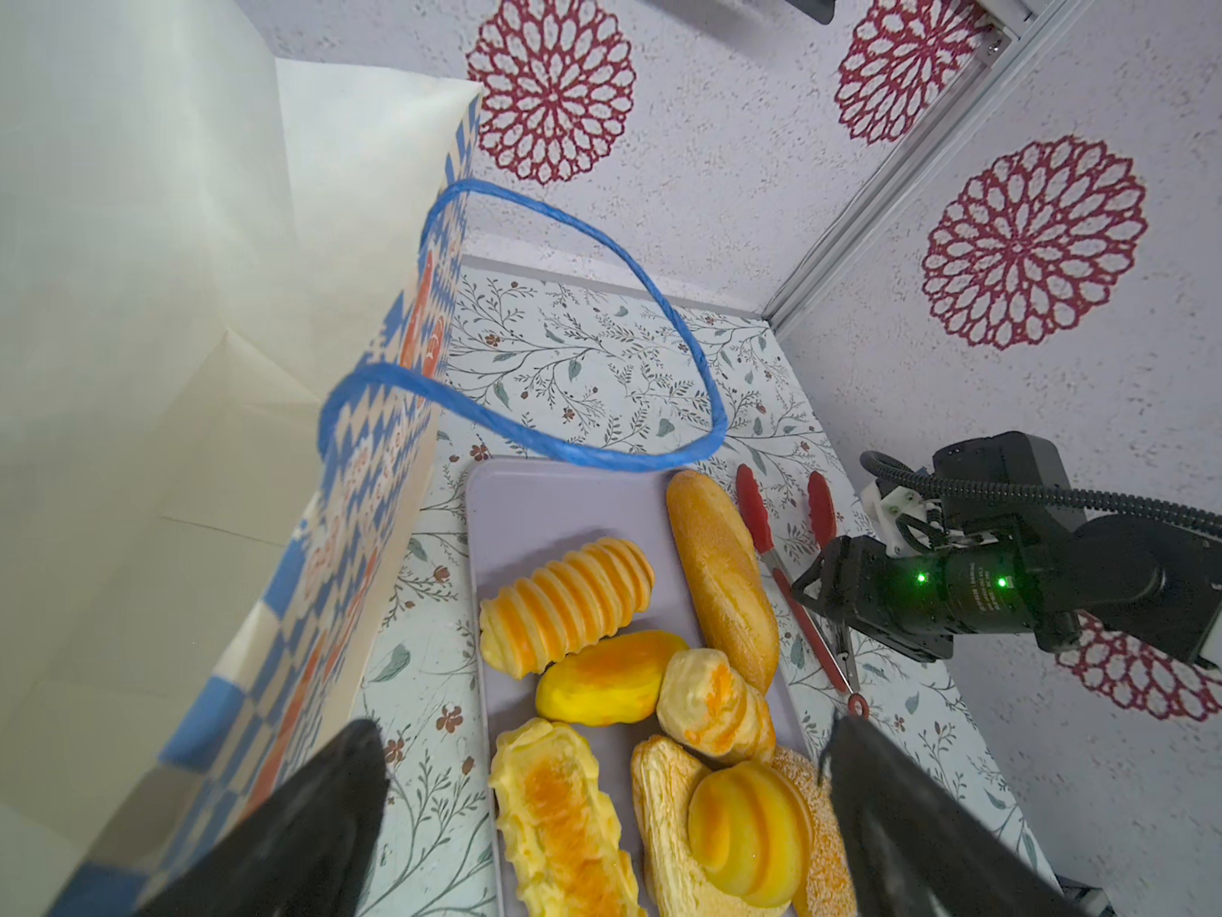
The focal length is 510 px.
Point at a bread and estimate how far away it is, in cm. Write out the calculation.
Location: (715, 545)
Opposite edges: (689, 592), (759, 571)
Size in pixels = sqrt((759 - 689)^2 + (592 - 571)^2) = 73 px
Physical size: about 6.3 cm
Distance = focal length * physical size / size in pixels = 510 * 6.3 / 73 = 44.0 cm
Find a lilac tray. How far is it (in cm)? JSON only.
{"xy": [542, 507], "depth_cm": 44.9}
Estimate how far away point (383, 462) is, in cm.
17.8
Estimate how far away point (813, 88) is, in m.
0.566
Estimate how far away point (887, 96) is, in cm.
59.7
